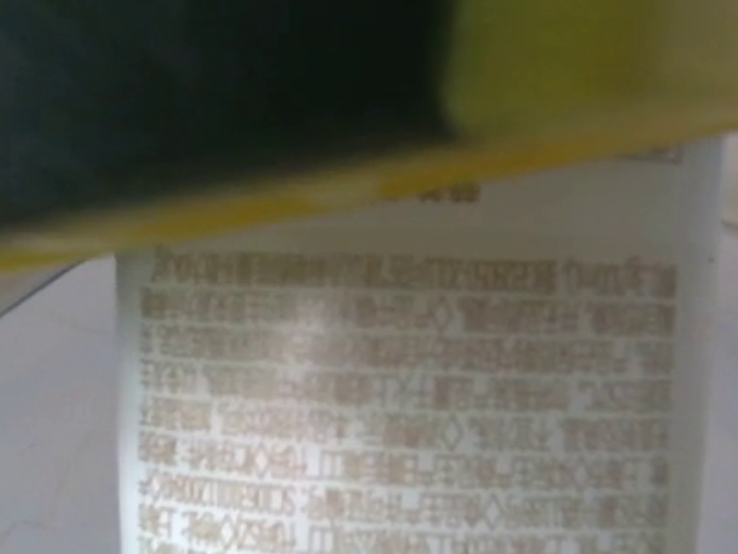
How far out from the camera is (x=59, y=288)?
2.018 feet

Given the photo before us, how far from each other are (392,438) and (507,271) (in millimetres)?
14

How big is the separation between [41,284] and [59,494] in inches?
9.05

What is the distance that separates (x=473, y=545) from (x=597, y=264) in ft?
0.071

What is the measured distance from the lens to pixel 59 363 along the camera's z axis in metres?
0.548

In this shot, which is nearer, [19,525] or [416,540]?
[416,540]

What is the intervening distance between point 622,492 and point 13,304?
25.38 inches

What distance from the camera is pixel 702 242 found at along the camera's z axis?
0.055m

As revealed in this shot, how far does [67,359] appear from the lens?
0.548 meters

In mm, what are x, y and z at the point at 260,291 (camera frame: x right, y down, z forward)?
(-8, 1, 51)

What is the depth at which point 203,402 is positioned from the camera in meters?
0.052

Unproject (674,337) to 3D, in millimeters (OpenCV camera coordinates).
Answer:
(23, 5, 53)

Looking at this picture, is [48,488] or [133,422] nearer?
[133,422]

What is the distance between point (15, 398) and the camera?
0.528 m

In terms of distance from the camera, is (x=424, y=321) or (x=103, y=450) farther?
(x=103, y=450)

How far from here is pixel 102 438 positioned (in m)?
0.486

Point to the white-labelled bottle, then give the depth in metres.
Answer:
[413, 499], 0.050 metres

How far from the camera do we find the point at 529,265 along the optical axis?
0.050 meters
